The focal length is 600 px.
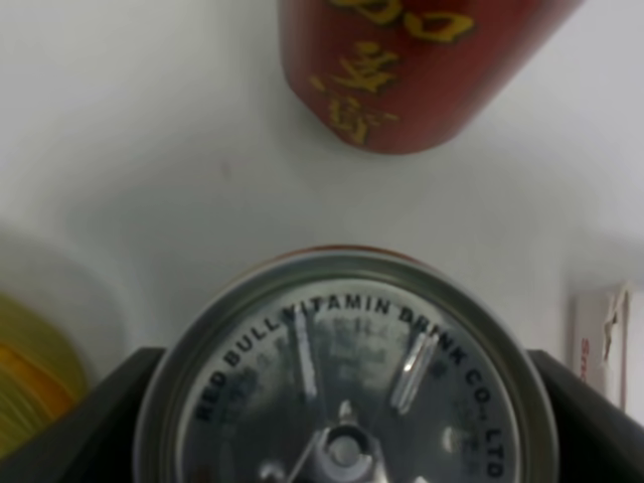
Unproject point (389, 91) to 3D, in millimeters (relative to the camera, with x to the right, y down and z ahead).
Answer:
(15, -33, 131)

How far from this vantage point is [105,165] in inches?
6.77

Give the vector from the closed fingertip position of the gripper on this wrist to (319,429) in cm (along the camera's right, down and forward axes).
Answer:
(-0.5, -0.4, -3.1)

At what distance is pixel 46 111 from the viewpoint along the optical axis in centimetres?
17.3

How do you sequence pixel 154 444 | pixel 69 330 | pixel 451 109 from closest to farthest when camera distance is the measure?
1. pixel 154 444
2. pixel 451 109
3. pixel 69 330

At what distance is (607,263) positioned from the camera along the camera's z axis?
178mm

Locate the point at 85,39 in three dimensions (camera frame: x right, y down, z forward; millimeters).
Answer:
(-68, -59, 176)

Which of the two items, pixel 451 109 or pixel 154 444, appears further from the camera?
pixel 451 109

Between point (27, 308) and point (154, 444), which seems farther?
point (27, 308)

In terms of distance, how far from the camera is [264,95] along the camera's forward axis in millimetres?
177

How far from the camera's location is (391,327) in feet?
0.300

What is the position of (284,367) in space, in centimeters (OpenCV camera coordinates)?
(-0.5, 1.8, 9.0)

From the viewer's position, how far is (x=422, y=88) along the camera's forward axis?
128mm

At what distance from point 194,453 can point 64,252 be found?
0.327ft

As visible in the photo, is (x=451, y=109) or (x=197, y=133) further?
(x=197, y=133)

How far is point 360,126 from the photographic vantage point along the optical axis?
0.508 ft

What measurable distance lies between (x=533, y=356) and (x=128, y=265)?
109 millimetres

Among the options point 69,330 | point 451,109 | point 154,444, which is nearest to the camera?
point 154,444

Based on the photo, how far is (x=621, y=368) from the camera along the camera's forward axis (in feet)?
0.505

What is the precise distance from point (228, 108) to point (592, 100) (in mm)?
109

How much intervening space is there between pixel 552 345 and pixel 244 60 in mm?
121

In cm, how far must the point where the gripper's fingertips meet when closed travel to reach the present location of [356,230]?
6.5

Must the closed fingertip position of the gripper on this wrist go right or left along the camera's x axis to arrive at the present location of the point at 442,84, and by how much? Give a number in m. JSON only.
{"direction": "right", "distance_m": 0.021}

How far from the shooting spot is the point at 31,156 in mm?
171

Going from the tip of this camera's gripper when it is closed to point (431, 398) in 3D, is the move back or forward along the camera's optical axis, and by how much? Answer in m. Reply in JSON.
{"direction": "back", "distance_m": 0.029}

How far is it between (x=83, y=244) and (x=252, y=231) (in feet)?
0.152

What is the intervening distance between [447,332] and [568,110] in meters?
0.119
